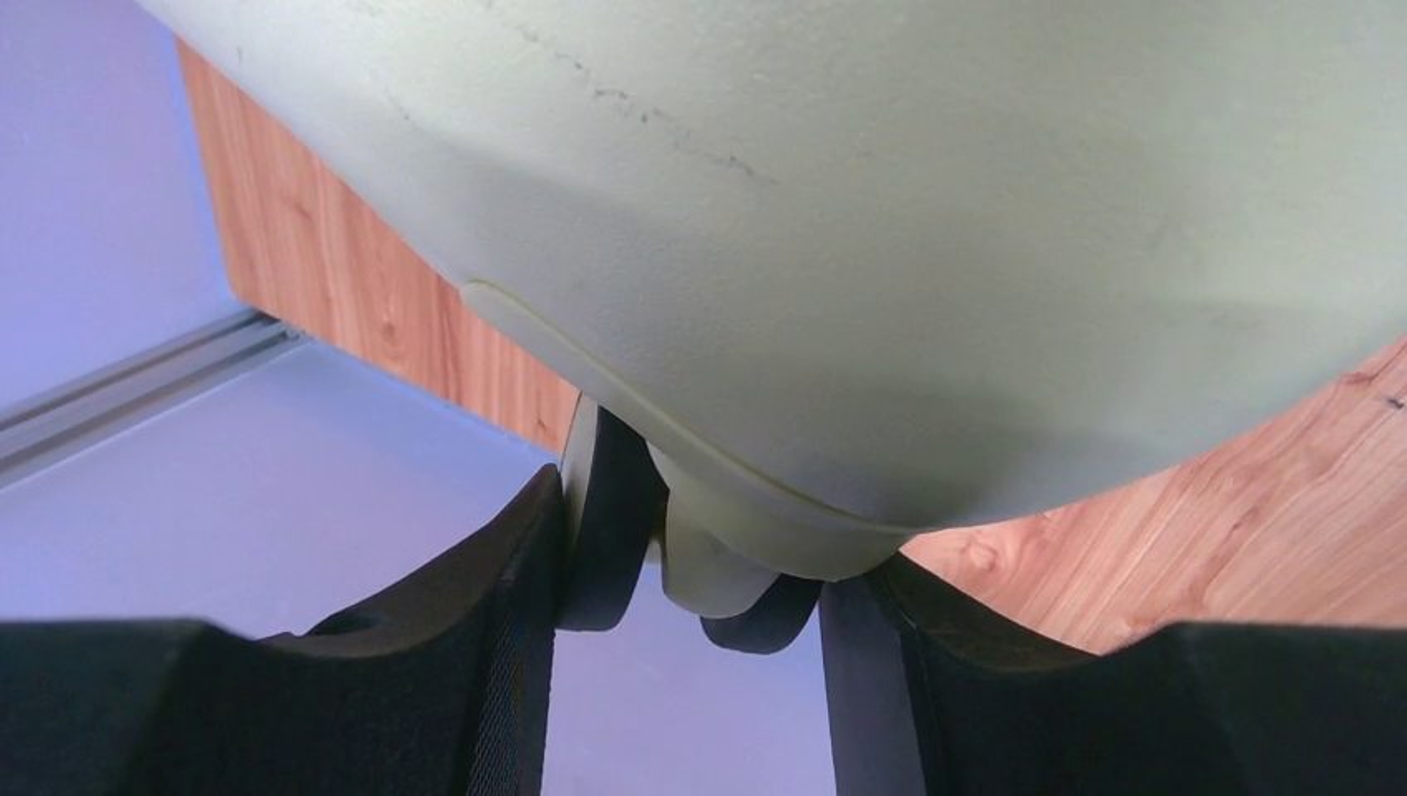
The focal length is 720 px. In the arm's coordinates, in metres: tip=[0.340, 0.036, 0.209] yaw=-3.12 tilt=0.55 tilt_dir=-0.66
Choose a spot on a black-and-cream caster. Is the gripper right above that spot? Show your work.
Black-and-cream caster: at (606, 516)
Going straight down, the gripper lands at: (712, 494)
Error right in the image: about -0.004 m
Error up in the image: about 0.016 m (as if seen from straight overhead; perspective puts the point's pixel below the landing spot)
Image right, in the arm's axes = (cos(yaw), sin(yaw)) = (cos(-3.12), sin(-3.12)) = (-1.000, -0.022)
Image up, in the arm's axes = (-sin(yaw), cos(yaw)) = (0.022, -1.000)
Move = error right * image right + error up * image up = -0.004 * (-1.000, -0.022) + 0.016 * (0.022, -1.000) = (0.004, -0.016) m
Target = tip + move = (0.340, 0.036) + (0.004, -0.016) = (0.344, 0.020) m
Length of the move = sqrt(0.004^2 + (-0.016)^2) = 0.016 m
Lined up (within 0.02 m)? 0.016 < 0.02, so yes
